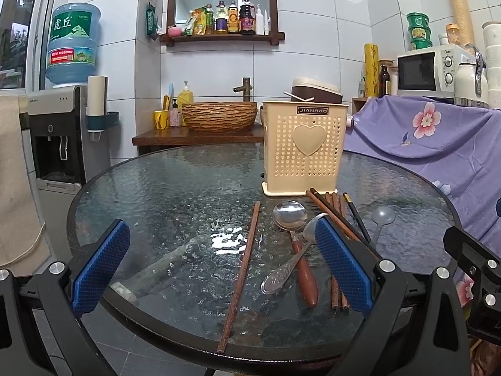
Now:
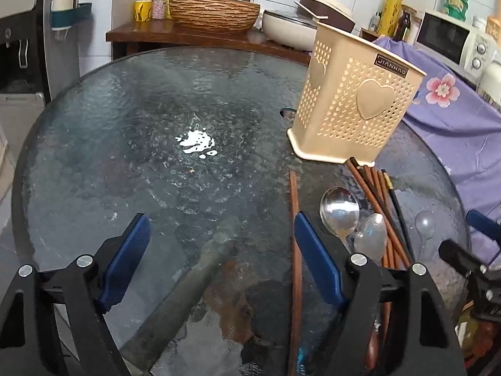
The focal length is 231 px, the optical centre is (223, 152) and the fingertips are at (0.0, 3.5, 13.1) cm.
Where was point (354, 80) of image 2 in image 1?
[286, 129]
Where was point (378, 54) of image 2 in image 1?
[298, 105]
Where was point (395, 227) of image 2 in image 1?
[343, 219]
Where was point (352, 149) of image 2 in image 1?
[308, 181]
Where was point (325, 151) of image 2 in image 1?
[288, 188]
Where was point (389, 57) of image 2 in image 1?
[307, 105]
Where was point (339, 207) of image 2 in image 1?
[284, 210]
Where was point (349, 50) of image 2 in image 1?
[276, 110]
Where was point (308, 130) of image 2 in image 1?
[268, 174]
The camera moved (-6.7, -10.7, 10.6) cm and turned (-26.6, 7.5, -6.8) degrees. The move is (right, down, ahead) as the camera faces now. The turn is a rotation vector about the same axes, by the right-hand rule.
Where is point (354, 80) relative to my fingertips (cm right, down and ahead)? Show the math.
Match in image 1: (286, 129)
Lens distortion: too large to triangulate
Depth ≈ 20.1 cm
Right of the camera ≈ 13.5 cm
Down from the camera ≈ -7.5 cm
Offset = (right, down, depth) − fingertips = (13.5, -7.5, 20.1) − (0.0, 3.5, 13.1) = (13.5, -11.0, 7.0) cm
Is that point where the fingertips would close? no
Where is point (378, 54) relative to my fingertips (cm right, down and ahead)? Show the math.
Match in image 1: (298, 105)
Lens distortion: too large to triangulate
Depth ≈ 17.9 cm
Right of the camera ≈ 15.8 cm
Down from the camera ≈ -10.0 cm
Offset = (right, down, depth) − fingertips = (15.8, -10.0, 17.9) − (0.0, 3.5, 13.1) = (15.8, -13.5, 4.8) cm
Is that point where the fingertips would close? no
